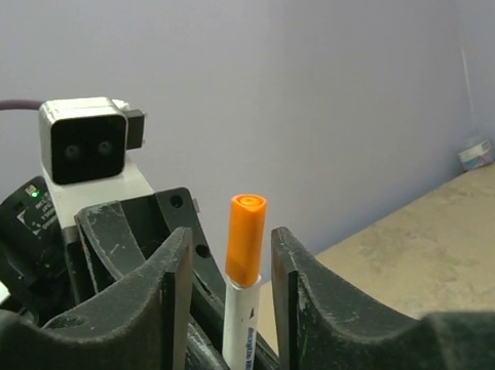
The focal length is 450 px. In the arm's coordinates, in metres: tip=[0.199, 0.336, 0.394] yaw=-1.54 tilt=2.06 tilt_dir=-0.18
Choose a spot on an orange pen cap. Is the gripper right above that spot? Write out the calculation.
Orange pen cap: at (244, 239)
Where the gripper would land: (231, 235)
Error right in the image: about 0.004 m
Error up in the image: about -0.003 m
Image right, in the arm's axes = (cos(yaw), sin(yaw)) = (cos(-1.54), sin(-1.54)) = (0.031, -1.000)
Image up, in the arm's axes = (-sin(yaw), cos(yaw)) = (1.000, 0.031)
Move = error right * image right + error up * image up = 0.004 * (0.031, -1.000) + (-0.003) * (1.000, 0.031) = (-0.003, -0.004) m
Goal = tip + move = (0.199, 0.336) + (-0.003, -0.004) = (0.196, 0.332) m
Distance to move = sqrt((-0.003)^2 + (-0.004)^2) = 0.005 m
Lined up (within 0.02 m)? 0.005 < 0.02, so yes
